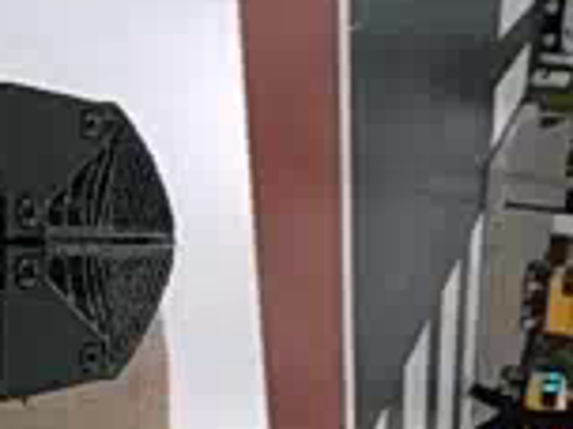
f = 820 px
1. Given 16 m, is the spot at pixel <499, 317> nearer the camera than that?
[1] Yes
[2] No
[1]
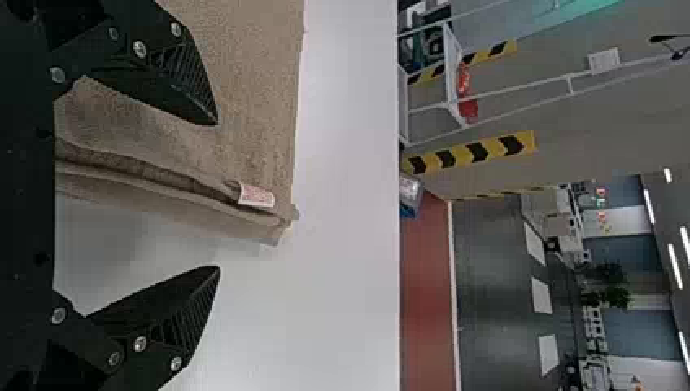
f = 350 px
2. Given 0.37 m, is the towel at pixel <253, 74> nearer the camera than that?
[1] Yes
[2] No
[1]
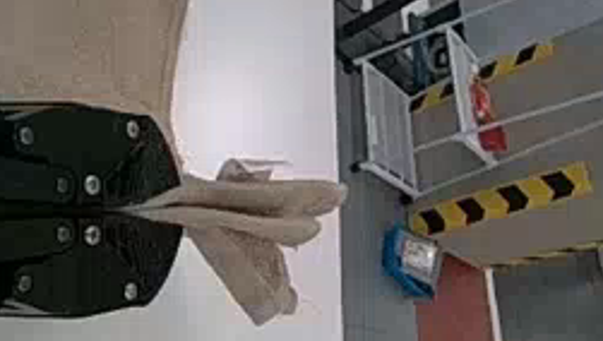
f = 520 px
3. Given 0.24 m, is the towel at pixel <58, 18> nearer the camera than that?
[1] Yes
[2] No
[2]
